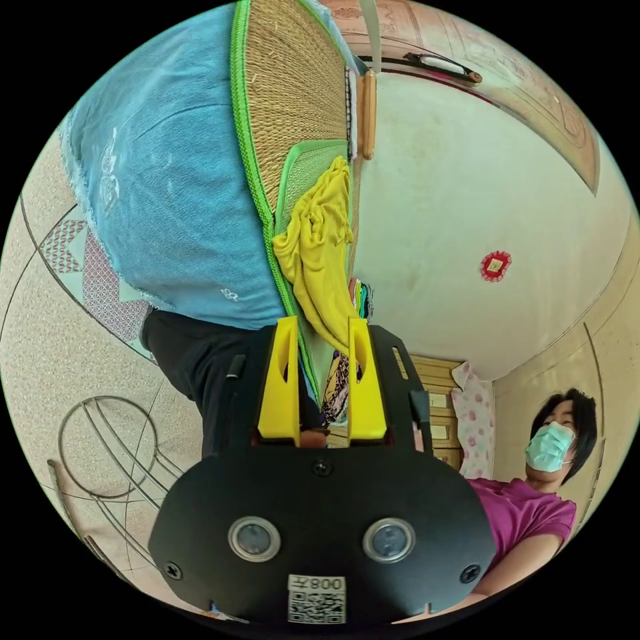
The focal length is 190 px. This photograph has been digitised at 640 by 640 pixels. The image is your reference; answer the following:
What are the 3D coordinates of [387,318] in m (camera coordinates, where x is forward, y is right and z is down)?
(2.044, 0.733, -0.084)

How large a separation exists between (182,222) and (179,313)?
0.407 m

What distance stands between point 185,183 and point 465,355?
9.831 feet

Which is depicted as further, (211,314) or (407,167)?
(407,167)

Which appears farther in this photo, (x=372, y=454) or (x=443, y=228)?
(x=443, y=228)

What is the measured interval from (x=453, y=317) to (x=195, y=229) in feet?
7.305

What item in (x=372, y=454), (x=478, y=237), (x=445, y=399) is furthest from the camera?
(x=445, y=399)

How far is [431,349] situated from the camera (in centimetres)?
227.0

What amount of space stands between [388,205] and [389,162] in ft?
1.021

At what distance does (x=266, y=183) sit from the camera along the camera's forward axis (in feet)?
0.555

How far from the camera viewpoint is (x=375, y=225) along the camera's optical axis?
1.259m

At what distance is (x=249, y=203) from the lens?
165mm

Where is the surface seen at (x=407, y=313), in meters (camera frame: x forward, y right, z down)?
(1.891, 0.910, -0.137)

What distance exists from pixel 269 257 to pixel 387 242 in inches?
54.26

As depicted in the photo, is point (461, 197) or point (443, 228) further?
point (443, 228)

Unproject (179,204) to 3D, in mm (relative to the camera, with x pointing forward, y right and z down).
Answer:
(126, -139, -118)

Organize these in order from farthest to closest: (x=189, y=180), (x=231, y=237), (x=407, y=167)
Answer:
(x=407, y=167) > (x=231, y=237) > (x=189, y=180)

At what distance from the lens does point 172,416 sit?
77.5cm

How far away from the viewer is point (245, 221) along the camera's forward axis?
0.181 meters

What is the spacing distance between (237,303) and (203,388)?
20.1 cm

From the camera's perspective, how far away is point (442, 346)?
2165 mm

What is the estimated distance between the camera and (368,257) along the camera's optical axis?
150.5 centimetres

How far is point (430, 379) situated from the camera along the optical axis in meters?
2.215
